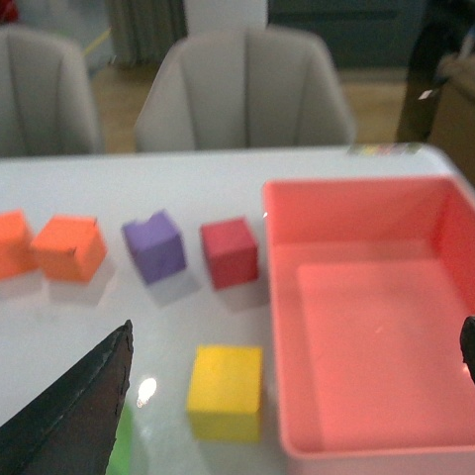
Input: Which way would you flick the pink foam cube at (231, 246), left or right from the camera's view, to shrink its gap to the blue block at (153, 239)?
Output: left
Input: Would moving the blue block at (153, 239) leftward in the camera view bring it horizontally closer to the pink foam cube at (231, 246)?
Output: no
